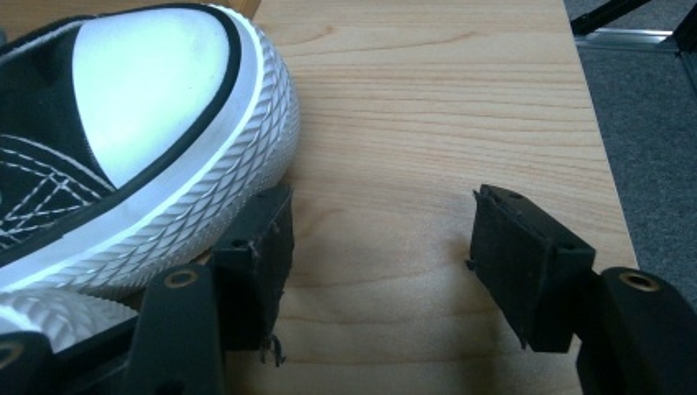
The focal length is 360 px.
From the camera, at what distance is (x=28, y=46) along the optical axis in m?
0.09

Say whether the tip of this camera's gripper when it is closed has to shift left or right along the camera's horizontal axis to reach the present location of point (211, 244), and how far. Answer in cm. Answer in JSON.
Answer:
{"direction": "left", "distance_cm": 4.4}

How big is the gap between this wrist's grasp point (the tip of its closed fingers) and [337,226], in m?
0.01

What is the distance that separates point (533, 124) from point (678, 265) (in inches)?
31.54

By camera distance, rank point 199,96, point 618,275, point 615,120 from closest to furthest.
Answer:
point 618,275
point 199,96
point 615,120

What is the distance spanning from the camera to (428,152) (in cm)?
12.9

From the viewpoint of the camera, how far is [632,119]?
862 mm

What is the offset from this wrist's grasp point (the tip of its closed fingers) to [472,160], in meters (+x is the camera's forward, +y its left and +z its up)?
(0.013, -0.035, 0.019)

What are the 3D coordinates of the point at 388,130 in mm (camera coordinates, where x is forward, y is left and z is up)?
(135, -15, 25)

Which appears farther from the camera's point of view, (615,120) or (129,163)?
(615,120)

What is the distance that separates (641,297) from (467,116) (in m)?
0.09

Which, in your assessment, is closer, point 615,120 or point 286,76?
point 286,76

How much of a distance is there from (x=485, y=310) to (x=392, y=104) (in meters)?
0.08

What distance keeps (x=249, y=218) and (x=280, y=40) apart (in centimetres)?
11.9

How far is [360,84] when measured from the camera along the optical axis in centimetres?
14.8

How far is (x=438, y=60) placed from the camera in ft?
0.50

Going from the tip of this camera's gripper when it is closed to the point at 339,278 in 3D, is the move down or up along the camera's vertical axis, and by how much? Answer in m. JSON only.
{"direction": "down", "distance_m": 0.018}

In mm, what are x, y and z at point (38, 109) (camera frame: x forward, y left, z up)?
(81, 71, 20)

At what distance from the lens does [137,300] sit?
0.09 metres

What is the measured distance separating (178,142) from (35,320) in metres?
0.04

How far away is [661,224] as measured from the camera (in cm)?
72.5

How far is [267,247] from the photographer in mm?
72

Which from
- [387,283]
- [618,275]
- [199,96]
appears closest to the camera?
[618,275]

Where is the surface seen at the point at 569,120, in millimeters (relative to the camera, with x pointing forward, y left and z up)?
(133, -83, 28)

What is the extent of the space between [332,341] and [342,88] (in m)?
0.10

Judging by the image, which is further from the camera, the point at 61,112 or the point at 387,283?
the point at 387,283

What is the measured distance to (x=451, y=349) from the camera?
0.10 metres
